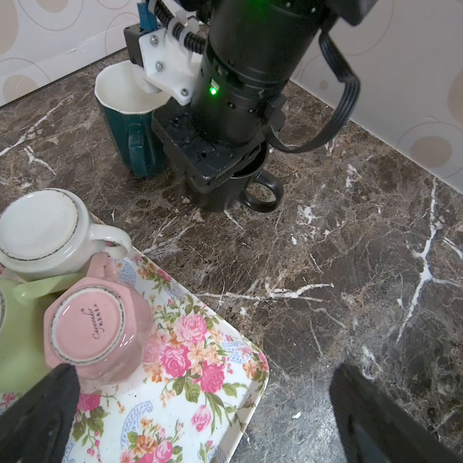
Suppose the robot picks up the white mug at (x=37, y=232), then the upright teal mug at (x=125, y=120). Which way does its hand move between the picks, left or right?
Answer:
right
Someone behind the camera is looking at the white mug at (x=37, y=232). Which way should they turn their head to see the upright teal mug at (x=125, y=120), right or left?
Answer:
right
If the image were rotated by four quarter turns, would the upside-down pink mug at (x=93, y=329) sit on the left or right?
Answer:
left
Applying a synthetic depth-of-field filter focused right near the lens, which would lose more detail, the upright teal mug at (x=125, y=120) or the upside-down pink mug at (x=93, y=329)?
Answer:
the upright teal mug
Which is nearer to bumping into the top border of the picture: the upright teal mug at (x=125, y=120) or the white mug at (x=37, y=232)?
Answer:
the upright teal mug
If the camera's far clipping plane were pulled steadily inward, which of the upside-down pink mug at (x=93, y=329) or the upright teal mug at (x=125, y=120) would get clipped first?
Answer:
the upright teal mug
